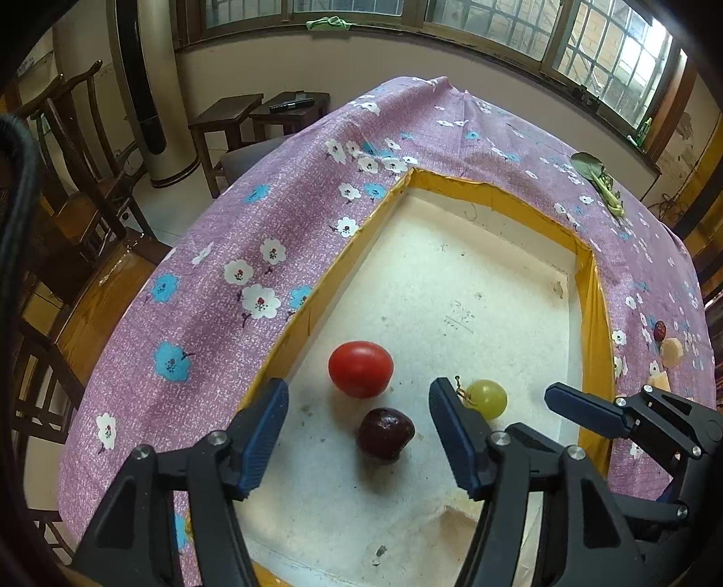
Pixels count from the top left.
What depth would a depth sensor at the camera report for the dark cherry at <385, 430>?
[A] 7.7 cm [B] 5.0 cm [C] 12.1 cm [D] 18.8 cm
[C]
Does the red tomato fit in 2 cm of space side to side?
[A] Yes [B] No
[B]
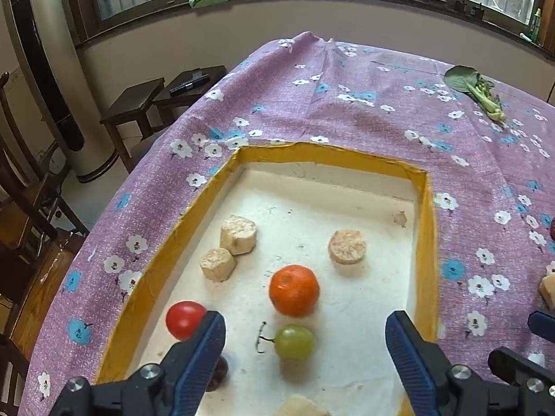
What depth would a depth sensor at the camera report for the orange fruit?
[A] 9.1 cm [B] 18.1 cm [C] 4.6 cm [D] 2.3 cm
[B]
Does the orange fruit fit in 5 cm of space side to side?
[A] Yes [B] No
[A]
